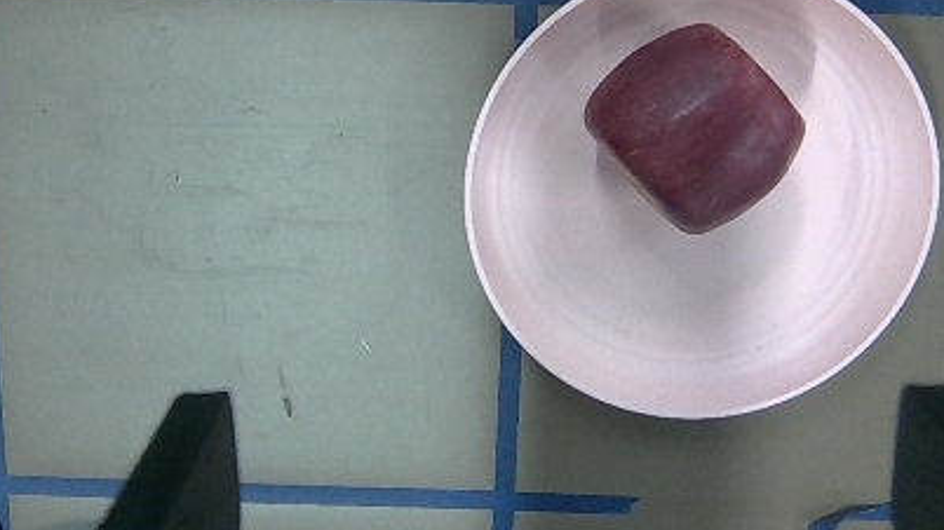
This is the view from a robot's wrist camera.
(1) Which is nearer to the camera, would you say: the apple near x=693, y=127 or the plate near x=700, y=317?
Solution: The apple
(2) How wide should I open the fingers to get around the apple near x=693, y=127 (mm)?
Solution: 74 mm
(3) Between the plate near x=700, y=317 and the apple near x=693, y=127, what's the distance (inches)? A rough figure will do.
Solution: 5 in
